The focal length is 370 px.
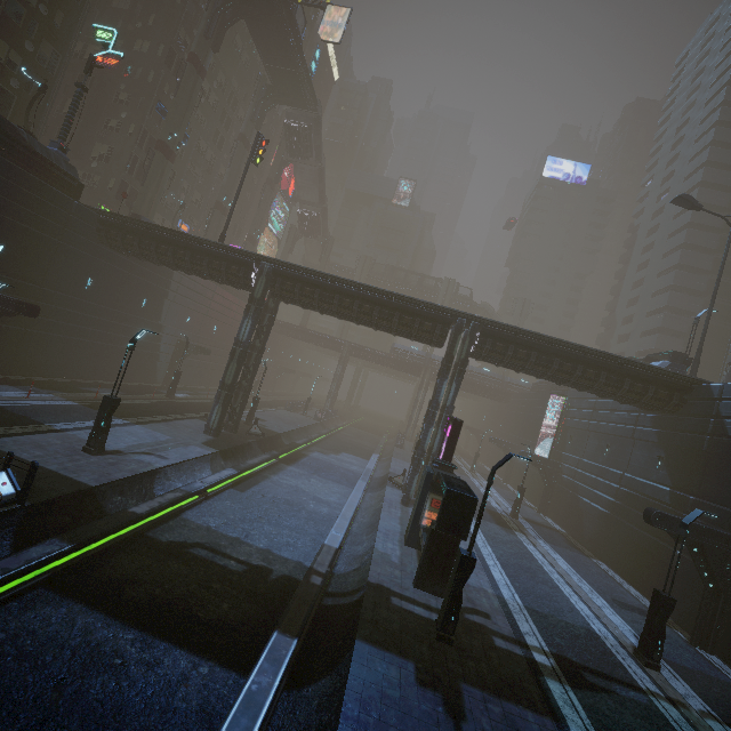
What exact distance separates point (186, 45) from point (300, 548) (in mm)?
51948

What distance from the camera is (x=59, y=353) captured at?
26047 millimetres

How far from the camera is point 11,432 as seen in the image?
15.0 meters

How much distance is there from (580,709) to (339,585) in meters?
7.55

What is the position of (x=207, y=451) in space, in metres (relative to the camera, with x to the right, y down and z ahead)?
(-8.89, 4.84, 20.53)

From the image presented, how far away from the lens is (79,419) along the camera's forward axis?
62.6 ft

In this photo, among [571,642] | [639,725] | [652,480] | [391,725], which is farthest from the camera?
[652,480]

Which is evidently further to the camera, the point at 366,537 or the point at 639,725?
the point at 366,537

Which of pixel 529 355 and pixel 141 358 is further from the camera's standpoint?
pixel 141 358

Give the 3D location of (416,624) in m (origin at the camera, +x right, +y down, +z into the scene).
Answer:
(1.50, 7.63, 10.78)

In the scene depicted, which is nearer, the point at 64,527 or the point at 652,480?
the point at 64,527

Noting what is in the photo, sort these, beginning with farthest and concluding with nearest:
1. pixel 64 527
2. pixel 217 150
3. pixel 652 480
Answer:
pixel 217 150 > pixel 652 480 > pixel 64 527

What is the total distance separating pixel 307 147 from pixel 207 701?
57841 mm

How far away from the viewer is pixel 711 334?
157 feet

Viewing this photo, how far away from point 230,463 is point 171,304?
68.6ft

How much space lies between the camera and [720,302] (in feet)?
162

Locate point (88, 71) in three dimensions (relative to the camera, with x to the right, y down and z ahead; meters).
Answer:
(-17.77, -18.87, 23.45)

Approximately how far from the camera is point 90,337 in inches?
1096

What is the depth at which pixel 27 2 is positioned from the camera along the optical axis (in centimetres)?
2605

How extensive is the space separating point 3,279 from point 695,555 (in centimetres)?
3778

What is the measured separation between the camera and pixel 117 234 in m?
25.4

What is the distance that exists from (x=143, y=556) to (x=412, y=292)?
65.3 metres

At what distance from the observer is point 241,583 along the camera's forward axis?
1188cm
